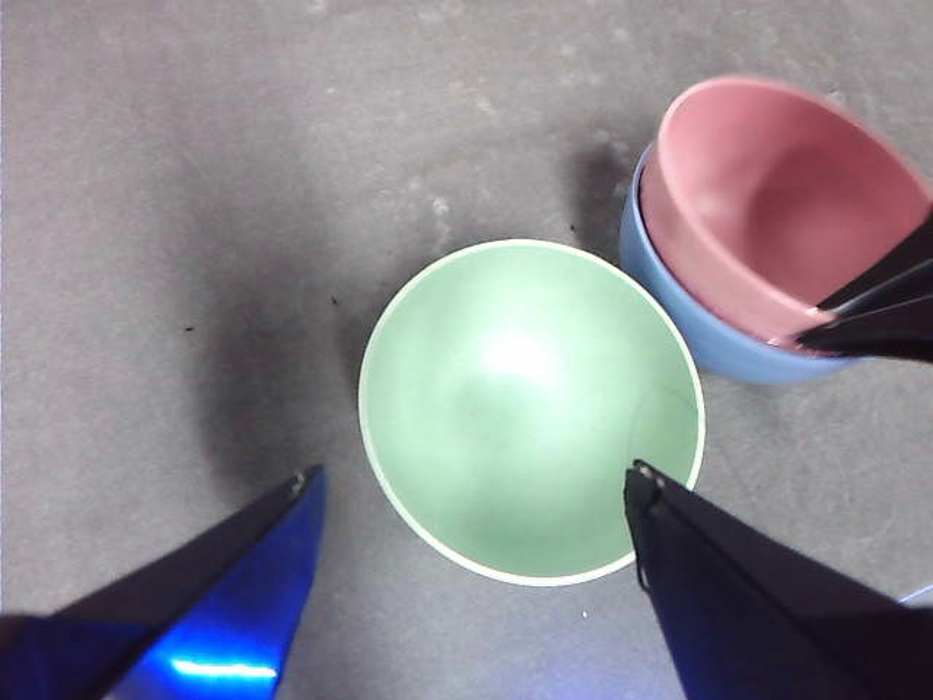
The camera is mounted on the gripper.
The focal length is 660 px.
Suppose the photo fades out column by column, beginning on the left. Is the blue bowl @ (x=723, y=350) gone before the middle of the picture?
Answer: no
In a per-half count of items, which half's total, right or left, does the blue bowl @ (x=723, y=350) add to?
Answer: right
